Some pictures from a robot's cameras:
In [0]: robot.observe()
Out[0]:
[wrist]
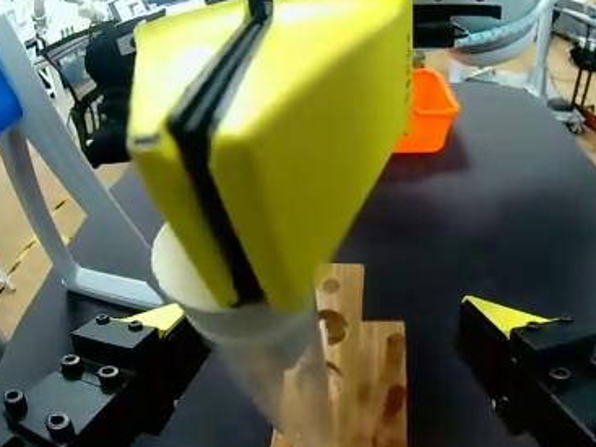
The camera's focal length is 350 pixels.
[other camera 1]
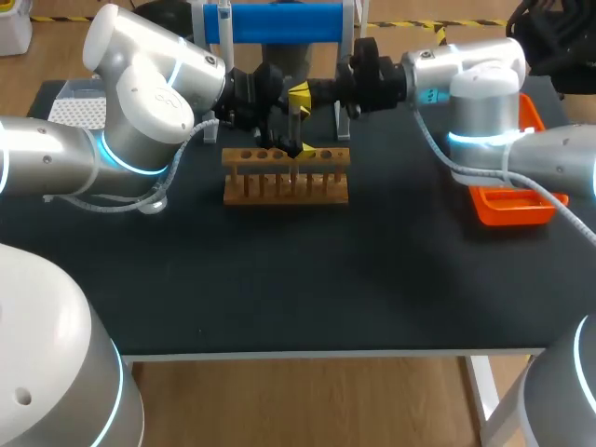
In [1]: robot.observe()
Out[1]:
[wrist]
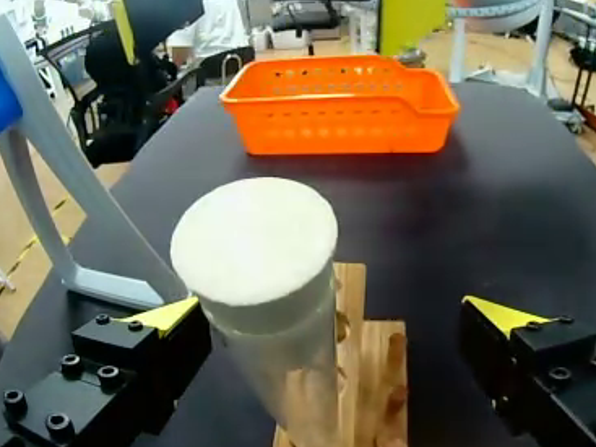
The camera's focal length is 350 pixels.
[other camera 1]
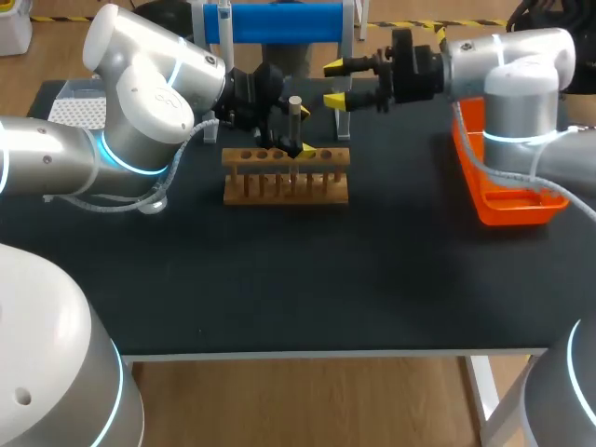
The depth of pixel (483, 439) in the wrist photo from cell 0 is 18.0 cm.
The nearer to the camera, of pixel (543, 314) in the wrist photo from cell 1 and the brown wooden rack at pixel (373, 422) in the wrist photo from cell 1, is the brown wooden rack at pixel (373, 422) in the wrist photo from cell 1.
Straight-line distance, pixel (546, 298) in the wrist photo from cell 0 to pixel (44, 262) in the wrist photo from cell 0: 196.1 cm.
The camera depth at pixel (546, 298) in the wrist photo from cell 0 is 24.5 cm.
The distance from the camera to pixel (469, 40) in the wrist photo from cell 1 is 323.9 cm.
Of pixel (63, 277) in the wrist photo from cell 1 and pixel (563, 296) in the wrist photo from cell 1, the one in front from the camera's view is pixel (563, 296) in the wrist photo from cell 1.
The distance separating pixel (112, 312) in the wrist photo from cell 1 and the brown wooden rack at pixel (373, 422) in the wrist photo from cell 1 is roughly 25.2 cm.
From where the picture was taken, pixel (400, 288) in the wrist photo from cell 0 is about 28.7 cm away.
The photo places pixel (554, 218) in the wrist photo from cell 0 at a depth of 30.4 cm.
